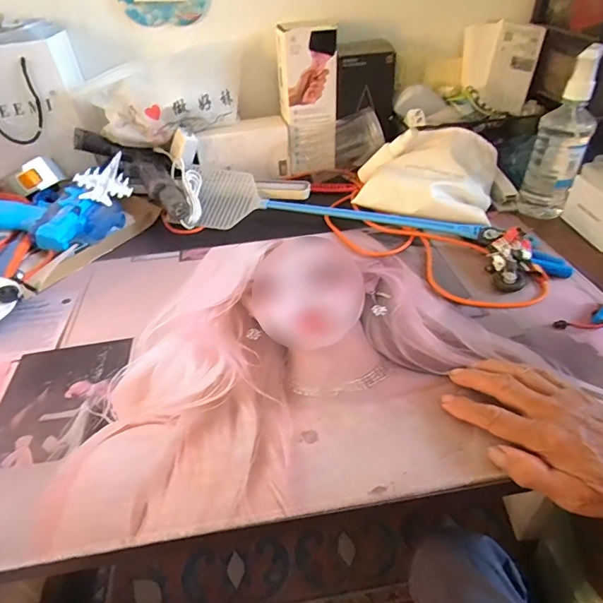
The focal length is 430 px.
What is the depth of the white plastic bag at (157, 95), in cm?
70.0
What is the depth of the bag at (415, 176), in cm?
67.2
